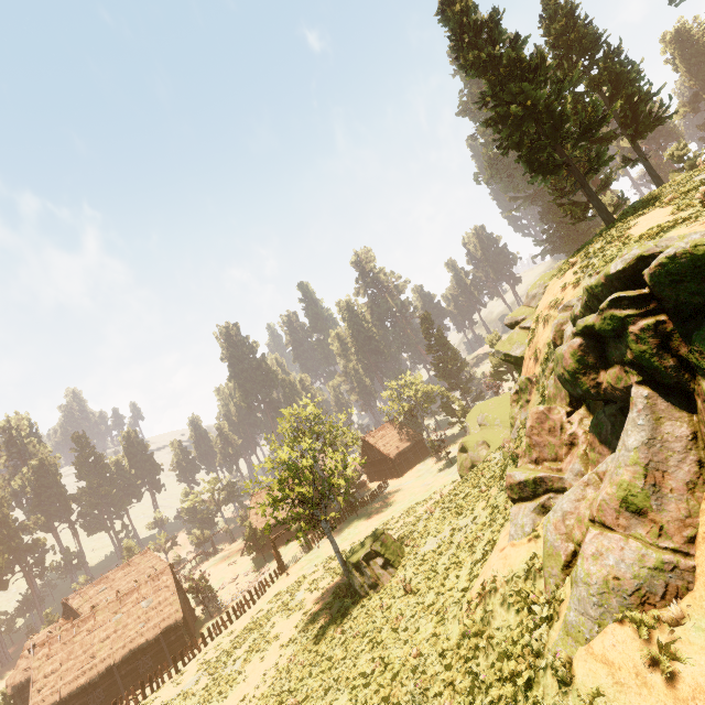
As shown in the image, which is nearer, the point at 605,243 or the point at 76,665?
the point at 605,243

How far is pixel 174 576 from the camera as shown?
40625 mm

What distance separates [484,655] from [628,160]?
3147cm

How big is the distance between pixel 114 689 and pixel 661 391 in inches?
1892

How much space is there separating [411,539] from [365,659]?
28.7 ft

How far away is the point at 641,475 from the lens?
670 centimetres

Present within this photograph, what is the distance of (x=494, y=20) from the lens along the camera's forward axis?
1917 centimetres

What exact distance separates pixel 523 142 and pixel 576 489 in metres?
17.2

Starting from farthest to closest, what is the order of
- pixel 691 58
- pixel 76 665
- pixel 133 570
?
pixel 691 58 → pixel 133 570 → pixel 76 665

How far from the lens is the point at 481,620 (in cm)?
1052

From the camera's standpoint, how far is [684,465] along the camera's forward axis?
21.3 feet

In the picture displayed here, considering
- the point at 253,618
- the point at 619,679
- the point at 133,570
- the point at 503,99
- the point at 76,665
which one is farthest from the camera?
the point at 133,570

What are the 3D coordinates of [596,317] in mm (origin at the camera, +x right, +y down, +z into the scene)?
(5554, -790, 8023)

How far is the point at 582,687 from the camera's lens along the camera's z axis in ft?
19.2

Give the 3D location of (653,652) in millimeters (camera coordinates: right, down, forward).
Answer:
(4687, 4670, 5484)

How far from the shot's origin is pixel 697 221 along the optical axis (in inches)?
471

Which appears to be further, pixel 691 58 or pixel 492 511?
pixel 691 58

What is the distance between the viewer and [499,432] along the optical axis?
28625 mm

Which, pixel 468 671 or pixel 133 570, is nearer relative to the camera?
pixel 468 671

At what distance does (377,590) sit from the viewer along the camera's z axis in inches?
788

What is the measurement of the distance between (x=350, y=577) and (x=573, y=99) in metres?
35.7

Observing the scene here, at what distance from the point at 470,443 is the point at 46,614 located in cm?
7071

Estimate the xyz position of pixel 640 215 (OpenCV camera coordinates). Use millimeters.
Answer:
(13164, -6268, 16109)
